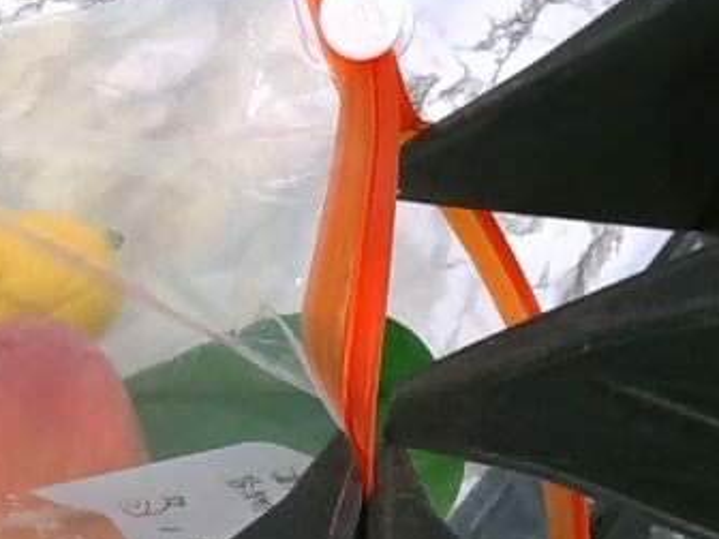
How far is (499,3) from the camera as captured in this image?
54.6 centimetres

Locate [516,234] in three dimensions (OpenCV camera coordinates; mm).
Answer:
(100, -22, 534)

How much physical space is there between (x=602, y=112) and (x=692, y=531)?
0.311ft

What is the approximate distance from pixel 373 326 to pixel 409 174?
0.202ft

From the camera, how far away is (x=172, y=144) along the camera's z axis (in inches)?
15.41

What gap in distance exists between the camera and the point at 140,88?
38.5 centimetres

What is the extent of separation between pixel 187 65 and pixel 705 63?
0.893ft

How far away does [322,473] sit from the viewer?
0.119 m

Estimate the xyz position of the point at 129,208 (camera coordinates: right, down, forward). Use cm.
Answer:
(-10.0, -2.6, 37.4)

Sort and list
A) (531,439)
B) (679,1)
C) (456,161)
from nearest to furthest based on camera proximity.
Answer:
(531,439) < (679,1) < (456,161)

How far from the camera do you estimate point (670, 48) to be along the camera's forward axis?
17.8 cm

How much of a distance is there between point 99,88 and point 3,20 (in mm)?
44

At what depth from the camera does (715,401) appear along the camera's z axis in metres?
0.128

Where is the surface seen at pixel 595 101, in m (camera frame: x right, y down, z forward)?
(0.052, -0.037, 0.187)

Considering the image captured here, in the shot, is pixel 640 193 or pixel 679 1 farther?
pixel 640 193

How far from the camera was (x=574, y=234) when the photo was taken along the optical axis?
0.572 meters

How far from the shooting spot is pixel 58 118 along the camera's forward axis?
36.2 centimetres

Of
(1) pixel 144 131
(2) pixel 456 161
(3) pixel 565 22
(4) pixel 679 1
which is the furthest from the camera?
(3) pixel 565 22

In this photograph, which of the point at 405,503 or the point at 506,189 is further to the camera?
the point at 506,189

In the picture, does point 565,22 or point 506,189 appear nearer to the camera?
point 506,189

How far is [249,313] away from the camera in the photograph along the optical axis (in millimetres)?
393

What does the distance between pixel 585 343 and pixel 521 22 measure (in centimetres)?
47.3
